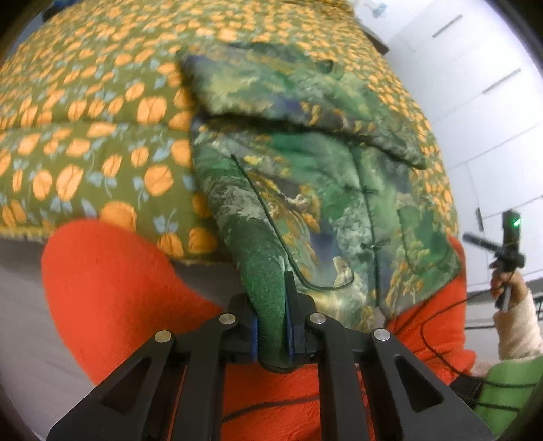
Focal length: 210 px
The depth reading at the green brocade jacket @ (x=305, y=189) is 277 millimetres.
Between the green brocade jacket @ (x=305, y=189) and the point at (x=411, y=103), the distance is 776 millimetres.
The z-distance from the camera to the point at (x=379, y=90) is 523 millimetres.
